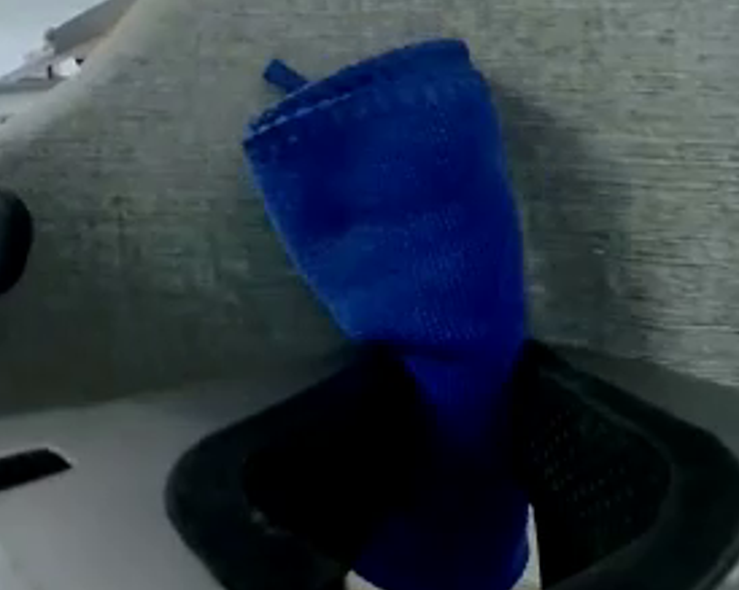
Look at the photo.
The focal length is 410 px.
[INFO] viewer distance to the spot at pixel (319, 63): 9.5 centimeters
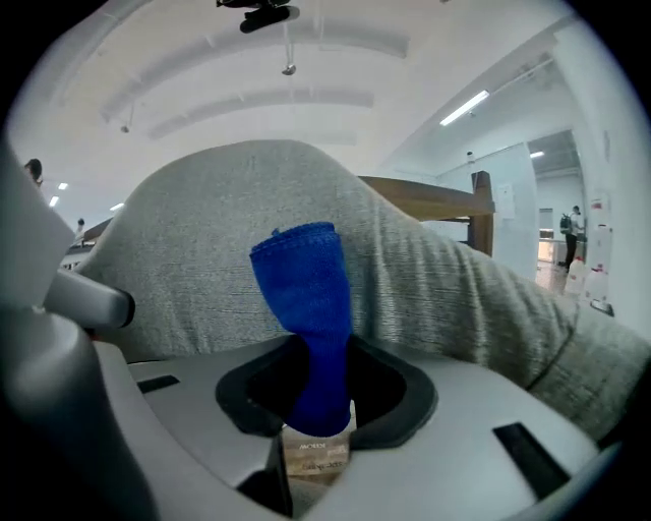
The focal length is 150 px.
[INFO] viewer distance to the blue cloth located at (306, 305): 8.7 centimeters
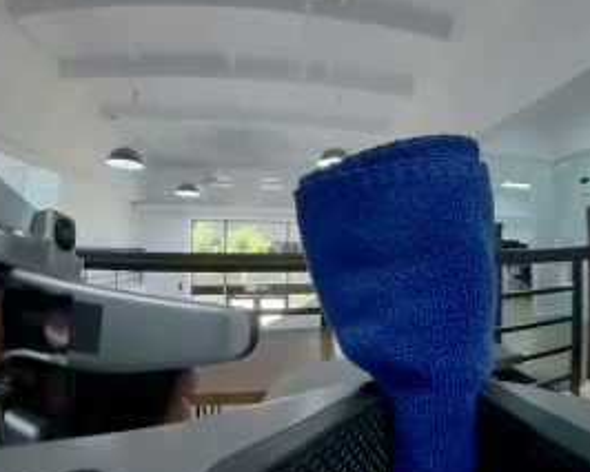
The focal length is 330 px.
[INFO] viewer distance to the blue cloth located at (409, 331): 8.7 centimeters
